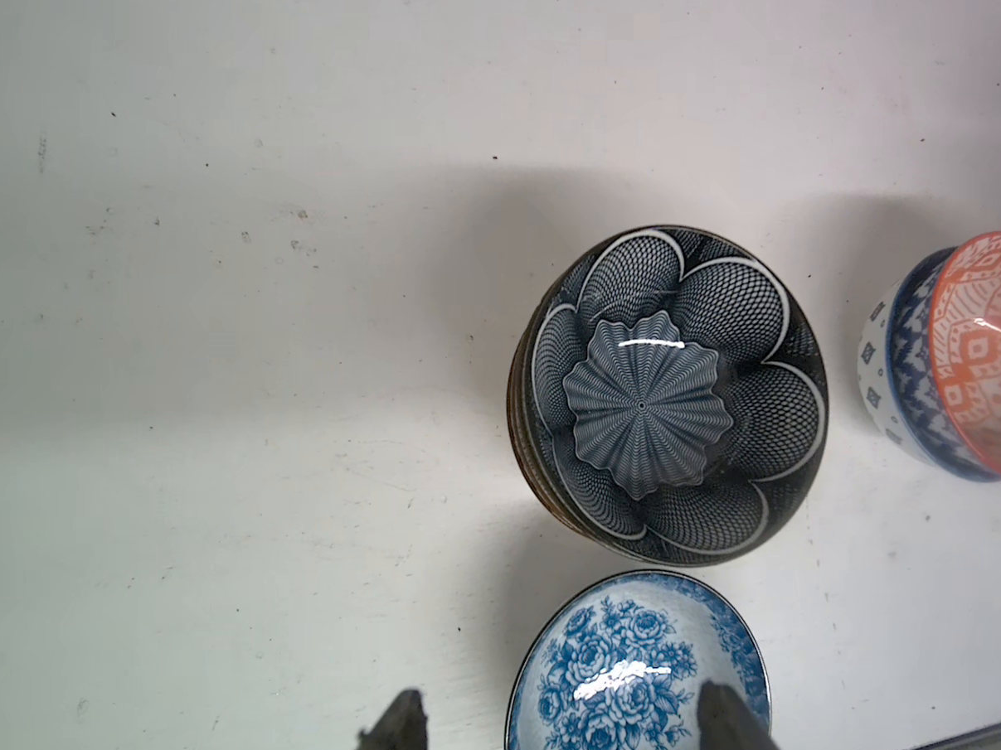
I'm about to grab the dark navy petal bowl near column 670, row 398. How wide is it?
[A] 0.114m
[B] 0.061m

A

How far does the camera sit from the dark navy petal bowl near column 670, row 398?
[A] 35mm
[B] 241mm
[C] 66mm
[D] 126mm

B

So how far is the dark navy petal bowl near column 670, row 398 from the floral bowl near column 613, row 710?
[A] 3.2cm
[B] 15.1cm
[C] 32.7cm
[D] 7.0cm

B

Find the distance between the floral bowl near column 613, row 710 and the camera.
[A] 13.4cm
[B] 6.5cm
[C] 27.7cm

C

